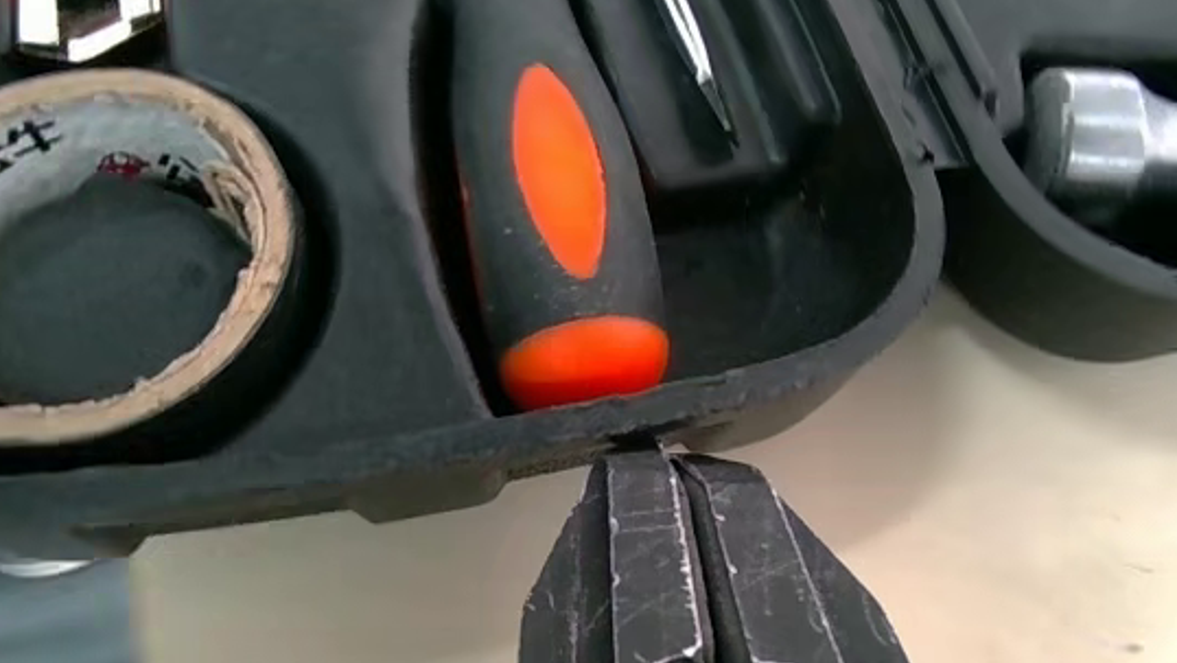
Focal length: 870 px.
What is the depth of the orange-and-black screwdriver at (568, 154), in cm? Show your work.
Actual size ≈ 2.4 cm
Endpoints: (460, 173), (631, 144)
Size in the image = √((631 − 460)² + (173 − 144)²) = 173 px
Distance from the camera = focal length × actual size / size in the image = 870 × 2.4 / 173 = 12.1 cm
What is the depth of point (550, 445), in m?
0.095
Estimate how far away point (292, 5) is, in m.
0.125
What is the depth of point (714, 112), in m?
0.135
